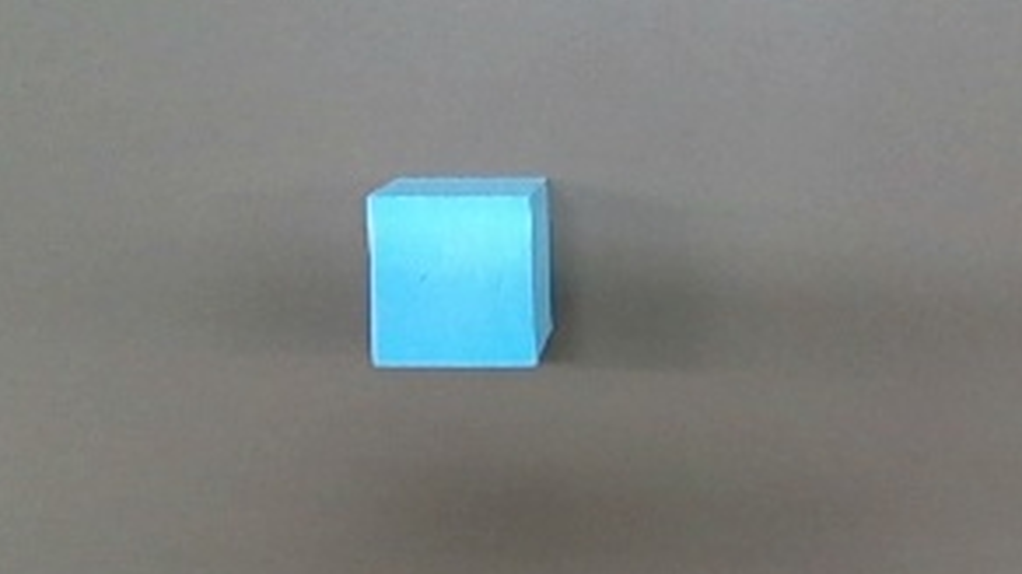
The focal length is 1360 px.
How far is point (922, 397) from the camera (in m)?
0.552
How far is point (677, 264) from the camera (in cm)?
54.1
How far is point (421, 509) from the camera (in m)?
0.567
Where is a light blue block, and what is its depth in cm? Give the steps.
Pixel: (460, 271)
Endpoints: (457, 181), (463, 370)
Size in the image = √((463 - 457)² + (370 - 181)²) = 189 px
Real size ≈ 6.8 cm
Distance from the camera = focal length · real size / size in the image = 1360 · 6.8 / 189 = 48.9 cm
